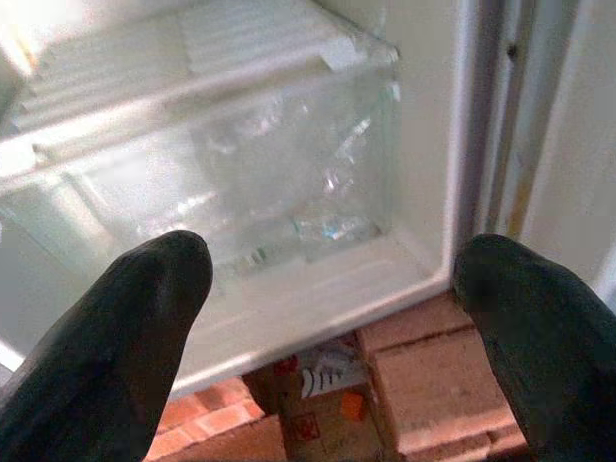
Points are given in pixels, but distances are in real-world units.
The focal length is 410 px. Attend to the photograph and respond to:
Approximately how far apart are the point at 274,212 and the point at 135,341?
0.377 metres

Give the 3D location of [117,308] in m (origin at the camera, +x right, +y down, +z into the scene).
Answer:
(-0.031, 0.013, 0.066)

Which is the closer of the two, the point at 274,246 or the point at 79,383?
the point at 79,383

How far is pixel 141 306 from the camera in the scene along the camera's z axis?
69 millimetres

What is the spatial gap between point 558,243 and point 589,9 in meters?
0.144

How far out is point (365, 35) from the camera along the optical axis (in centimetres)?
33.0

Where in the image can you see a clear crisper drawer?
[237,183]

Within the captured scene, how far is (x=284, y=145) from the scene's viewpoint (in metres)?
0.387

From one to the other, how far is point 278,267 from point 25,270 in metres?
0.252

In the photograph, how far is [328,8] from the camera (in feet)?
1.431

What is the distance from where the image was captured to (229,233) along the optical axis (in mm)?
445

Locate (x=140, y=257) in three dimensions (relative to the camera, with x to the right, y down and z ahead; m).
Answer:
(-0.032, 0.005, 0.077)

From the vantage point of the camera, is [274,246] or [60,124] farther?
[274,246]

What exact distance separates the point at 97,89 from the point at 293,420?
1.657 ft

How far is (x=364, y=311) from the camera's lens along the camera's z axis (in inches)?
17.30

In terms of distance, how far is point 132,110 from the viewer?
1.020ft

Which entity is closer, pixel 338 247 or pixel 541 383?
pixel 541 383

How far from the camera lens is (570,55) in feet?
0.723
